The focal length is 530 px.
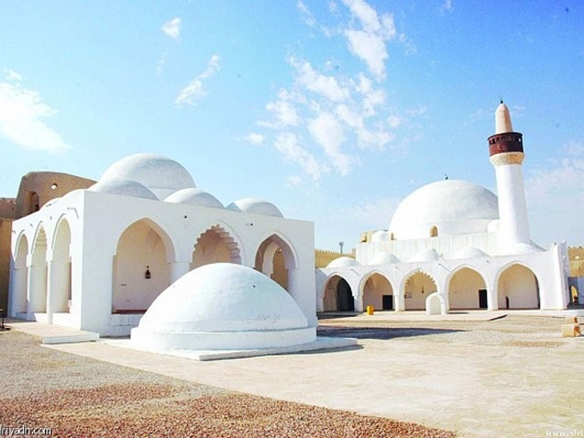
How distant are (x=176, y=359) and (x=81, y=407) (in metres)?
3.85

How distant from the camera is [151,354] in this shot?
377 inches

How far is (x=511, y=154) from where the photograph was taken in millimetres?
26428

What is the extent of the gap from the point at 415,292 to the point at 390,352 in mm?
22577

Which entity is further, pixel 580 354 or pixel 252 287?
pixel 252 287

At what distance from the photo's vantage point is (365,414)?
4.74 m

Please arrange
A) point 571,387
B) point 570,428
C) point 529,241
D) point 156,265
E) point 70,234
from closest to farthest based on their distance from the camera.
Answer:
point 570,428 < point 571,387 < point 70,234 < point 156,265 < point 529,241

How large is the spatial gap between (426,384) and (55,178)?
22.2 m

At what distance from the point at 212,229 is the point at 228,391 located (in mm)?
11959

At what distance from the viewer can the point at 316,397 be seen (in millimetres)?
5537

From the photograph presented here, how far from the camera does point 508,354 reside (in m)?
8.88

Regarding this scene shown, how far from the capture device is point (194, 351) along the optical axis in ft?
30.7

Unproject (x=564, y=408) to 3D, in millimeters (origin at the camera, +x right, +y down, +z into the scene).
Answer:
(2484, 1728, 4777)

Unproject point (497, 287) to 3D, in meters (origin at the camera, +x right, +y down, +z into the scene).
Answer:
(10.69, 3.57, 27.29)

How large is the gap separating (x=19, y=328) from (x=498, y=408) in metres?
13.8

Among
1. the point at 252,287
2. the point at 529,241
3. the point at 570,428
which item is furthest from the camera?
the point at 529,241

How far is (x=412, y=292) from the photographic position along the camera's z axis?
31355mm

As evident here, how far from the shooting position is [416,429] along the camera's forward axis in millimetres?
4112

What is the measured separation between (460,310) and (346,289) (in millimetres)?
9650

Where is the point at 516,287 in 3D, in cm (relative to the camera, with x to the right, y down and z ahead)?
(1179, 361, 2758)

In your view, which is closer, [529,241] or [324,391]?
[324,391]

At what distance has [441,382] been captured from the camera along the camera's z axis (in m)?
6.31
